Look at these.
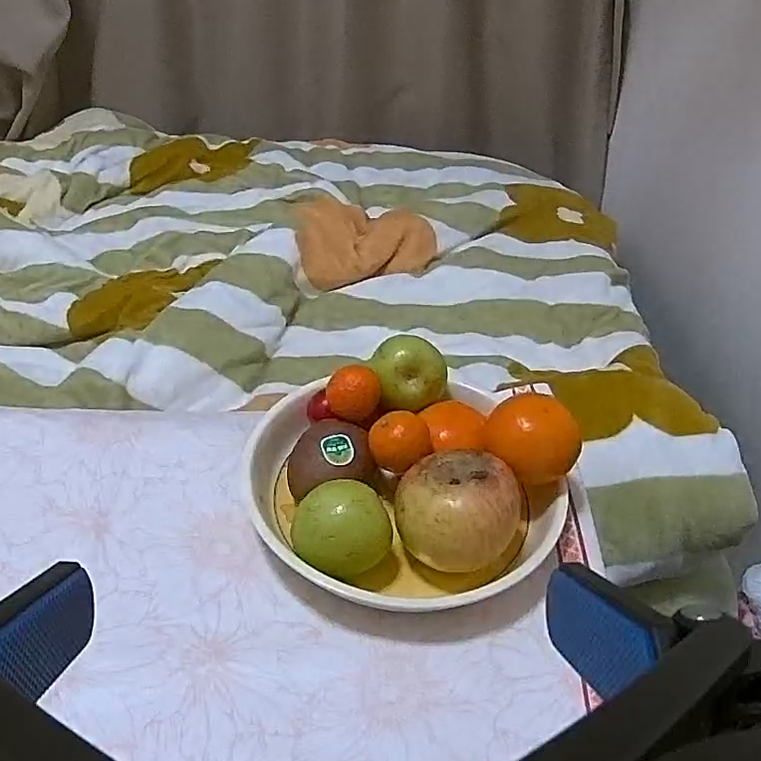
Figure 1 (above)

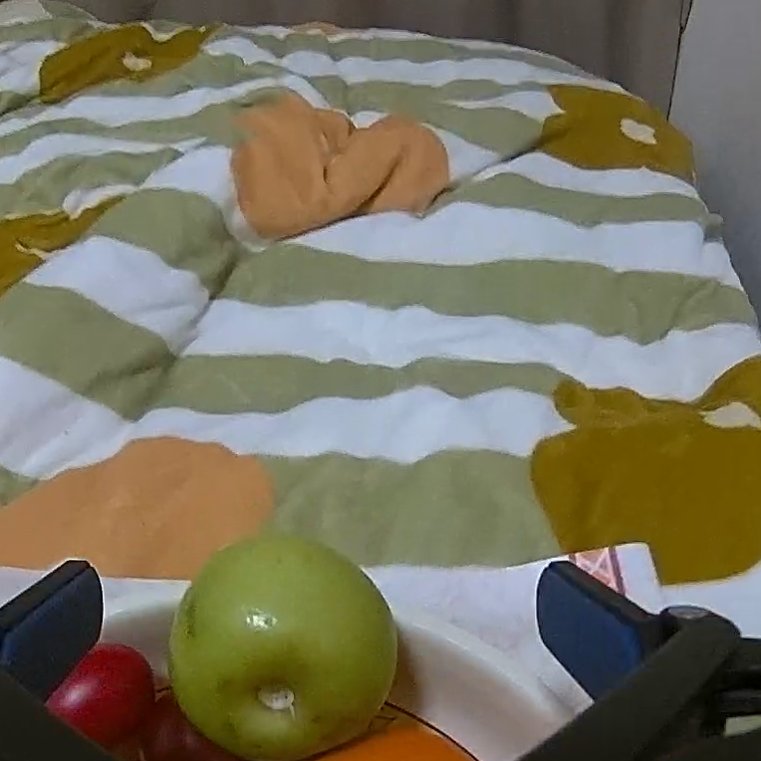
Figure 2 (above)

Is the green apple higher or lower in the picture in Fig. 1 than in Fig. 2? higher
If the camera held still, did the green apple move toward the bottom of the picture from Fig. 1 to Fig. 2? yes
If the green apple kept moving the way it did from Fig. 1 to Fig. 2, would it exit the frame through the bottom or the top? the bottom
